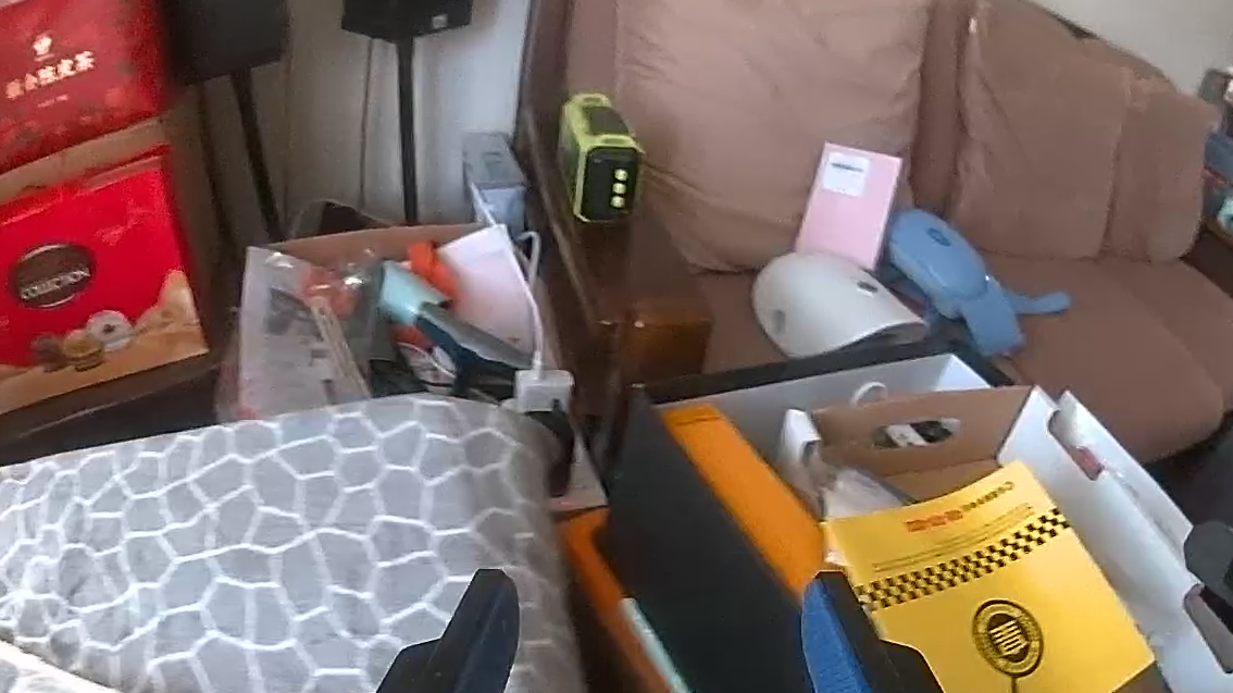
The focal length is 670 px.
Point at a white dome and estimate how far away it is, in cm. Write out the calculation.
Pixel: (827, 298)
Endpoints: (752, 310), (897, 298)
Size in pixels = √((897 - 752)² + (310 - 298)²) = 145 px
Actual size ≈ 17.9 cm
Depth = focal length · actual size / size in pixels = 670 · 17.9 / 145 = 82.7 cm
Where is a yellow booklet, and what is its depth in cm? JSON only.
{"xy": [991, 586], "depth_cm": 26.4}
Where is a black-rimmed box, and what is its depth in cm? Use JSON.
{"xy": [654, 478], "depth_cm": 32.6}
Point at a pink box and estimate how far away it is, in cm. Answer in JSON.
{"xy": [855, 206], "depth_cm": 87.1}
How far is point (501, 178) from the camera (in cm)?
91.9
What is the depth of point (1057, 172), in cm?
115.5
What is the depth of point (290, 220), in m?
0.964
